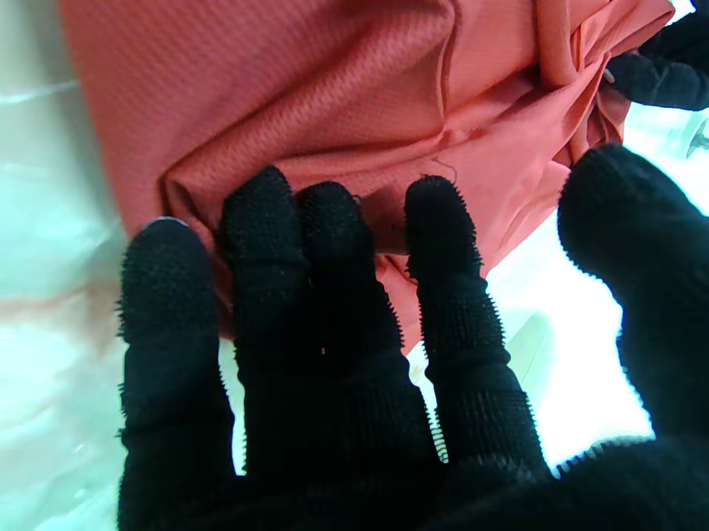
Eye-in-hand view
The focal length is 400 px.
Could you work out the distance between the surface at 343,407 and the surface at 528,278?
Around 414 millimeters, point to point.
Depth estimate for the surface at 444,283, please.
Its depth is about 107 millimeters.
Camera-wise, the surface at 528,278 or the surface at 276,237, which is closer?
That's the surface at 276,237.
